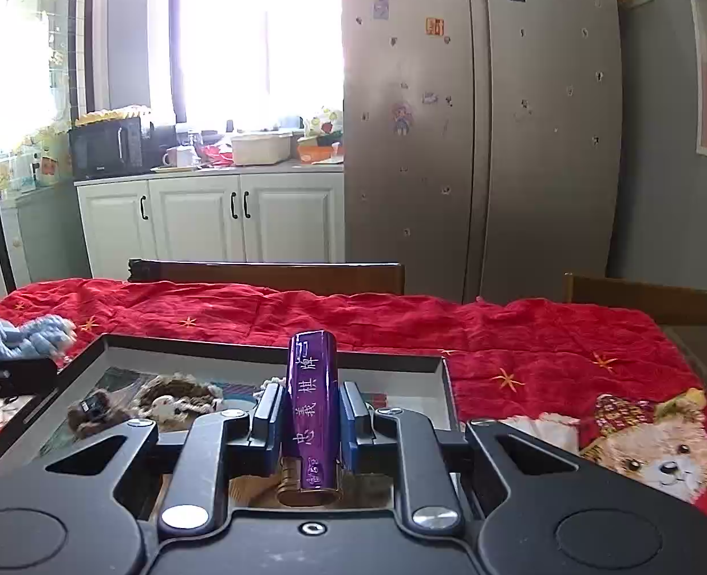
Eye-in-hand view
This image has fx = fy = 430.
[request] Please report the distance between the lens and the spot at pixel (637, 260). (Unit: meters)
[reply] 1.19
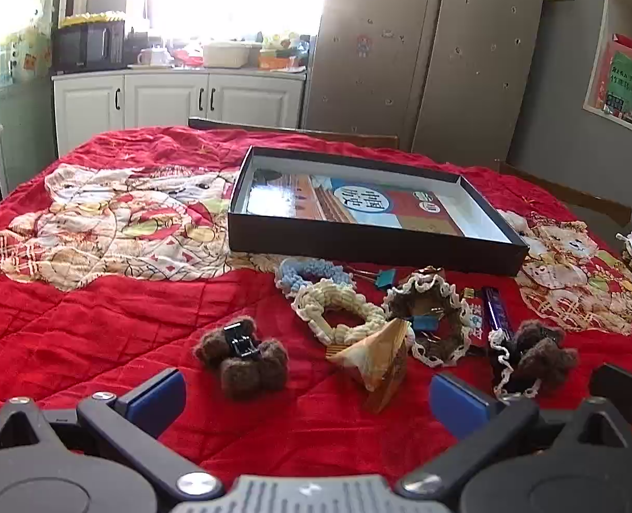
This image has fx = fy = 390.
[request] Please report the distance between the lens and the spot at pixel (614, 113). (Unit: meters)
[reply] 0.99
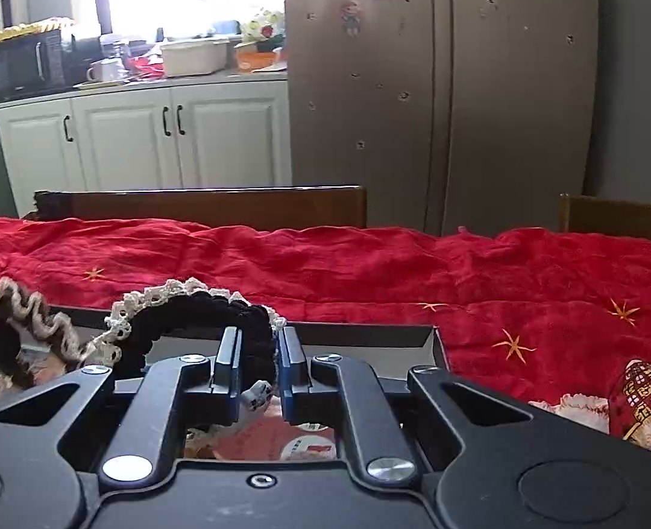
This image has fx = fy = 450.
[request] Please report the distance between the lens and the spot at pixel (197, 391). (Unit: meters)
[reply] 0.09
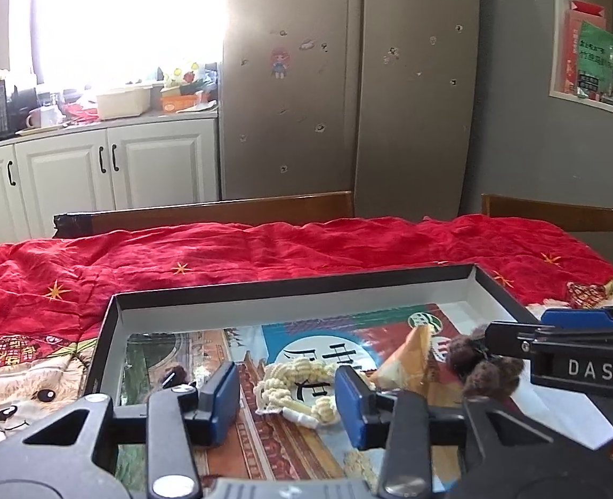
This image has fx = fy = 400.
[request] Please report the distance between the lens and the spot at pixel (77, 371). (Unit: meters)
[reply] 0.26
